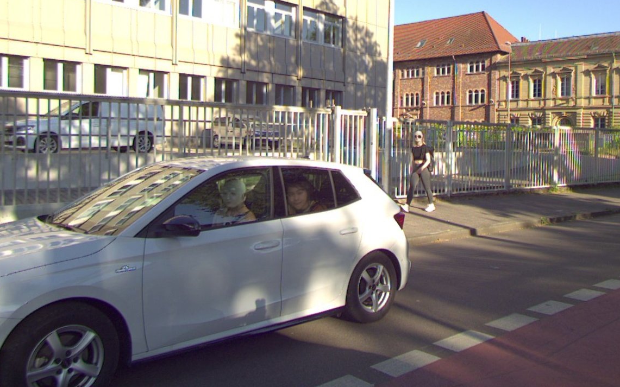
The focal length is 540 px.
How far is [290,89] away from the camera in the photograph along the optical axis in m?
35.9

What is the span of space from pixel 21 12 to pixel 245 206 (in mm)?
24365

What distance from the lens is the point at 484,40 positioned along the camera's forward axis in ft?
201

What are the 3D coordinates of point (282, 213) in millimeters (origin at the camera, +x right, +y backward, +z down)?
(-255, -4987, 168)

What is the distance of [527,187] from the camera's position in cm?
1535

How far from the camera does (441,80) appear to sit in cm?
6517

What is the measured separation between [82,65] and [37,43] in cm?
216

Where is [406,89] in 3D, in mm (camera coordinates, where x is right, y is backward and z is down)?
(12534, -68742, -12989)

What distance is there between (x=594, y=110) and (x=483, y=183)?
43352 mm

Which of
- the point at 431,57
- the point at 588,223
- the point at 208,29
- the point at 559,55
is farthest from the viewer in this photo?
the point at 431,57

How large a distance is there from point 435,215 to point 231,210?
23.5ft

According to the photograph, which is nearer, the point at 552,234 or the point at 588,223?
the point at 552,234

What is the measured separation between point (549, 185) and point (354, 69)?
83.2 ft

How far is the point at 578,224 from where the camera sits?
10403mm

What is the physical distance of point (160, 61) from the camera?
1125 inches

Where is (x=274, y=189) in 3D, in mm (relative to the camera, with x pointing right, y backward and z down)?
(-277, -4189, -34)

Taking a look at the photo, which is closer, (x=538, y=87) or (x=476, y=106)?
(x=538, y=87)

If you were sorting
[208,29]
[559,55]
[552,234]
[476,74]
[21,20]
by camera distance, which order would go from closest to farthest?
[552,234], [21,20], [208,29], [559,55], [476,74]

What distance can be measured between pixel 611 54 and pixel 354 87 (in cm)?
2919

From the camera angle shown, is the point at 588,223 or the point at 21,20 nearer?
the point at 588,223

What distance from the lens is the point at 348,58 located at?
39006 mm

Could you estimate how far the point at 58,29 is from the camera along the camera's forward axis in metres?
24.9

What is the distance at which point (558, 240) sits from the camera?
880 cm
